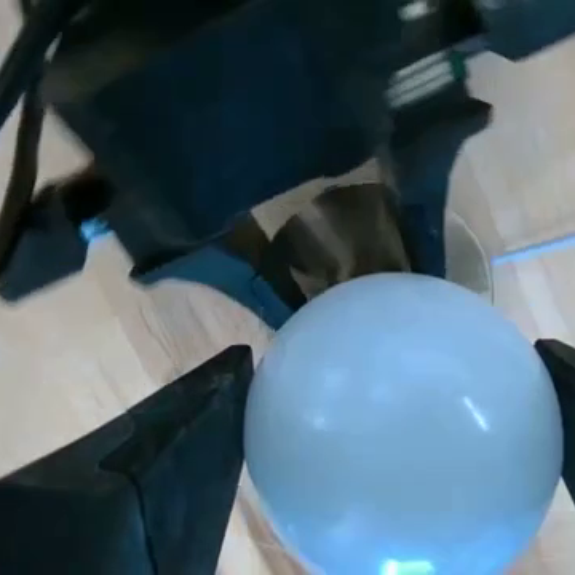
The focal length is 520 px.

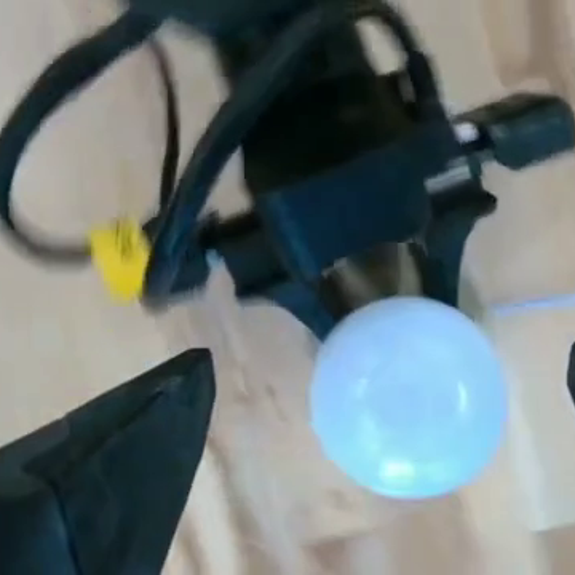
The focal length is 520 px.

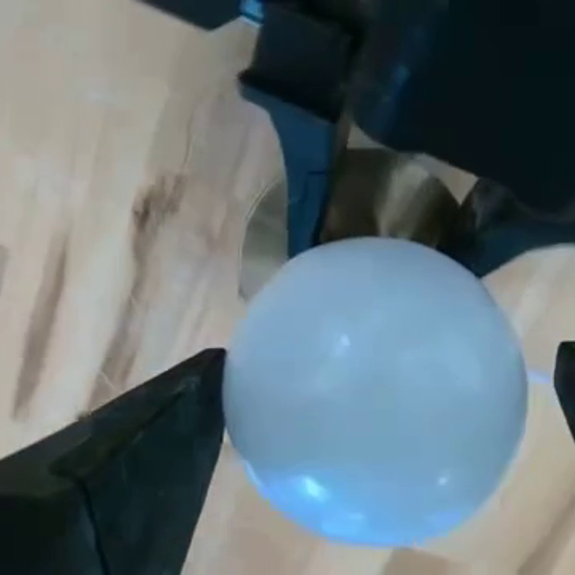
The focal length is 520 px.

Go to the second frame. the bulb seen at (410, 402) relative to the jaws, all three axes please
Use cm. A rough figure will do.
Right 1 cm; down 4 cm; forward 5 cm.
